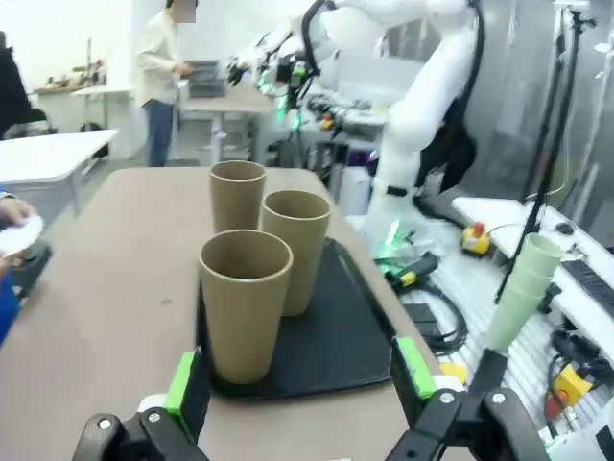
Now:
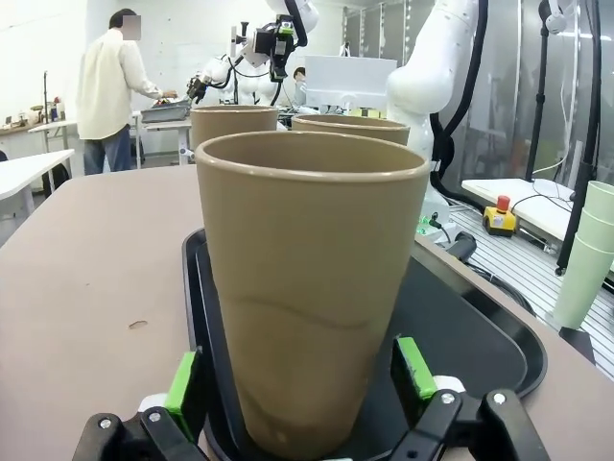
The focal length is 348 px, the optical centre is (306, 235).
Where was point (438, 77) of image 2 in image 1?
[425, 120]
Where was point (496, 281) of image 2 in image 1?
[445, 299]
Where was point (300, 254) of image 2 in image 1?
[226, 304]
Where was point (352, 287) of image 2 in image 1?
[245, 316]
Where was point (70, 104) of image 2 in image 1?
[113, 69]
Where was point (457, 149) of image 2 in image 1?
[479, 152]
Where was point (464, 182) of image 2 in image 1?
[454, 201]
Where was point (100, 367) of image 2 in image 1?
[143, 327]
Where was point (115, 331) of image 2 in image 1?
[152, 306]
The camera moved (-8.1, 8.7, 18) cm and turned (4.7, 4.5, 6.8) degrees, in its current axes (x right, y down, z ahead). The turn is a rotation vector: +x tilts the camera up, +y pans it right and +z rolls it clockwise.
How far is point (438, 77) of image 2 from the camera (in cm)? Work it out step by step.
In image 1: (425, 120)
Lens distortion: too large to triangulate
Depth by eye ≈ 60.5 cm
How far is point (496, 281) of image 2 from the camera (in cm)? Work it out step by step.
In image 1: (445, 299)
Lens distortion: too large to triangulate
Depth by eye ≈ 60.6 cm
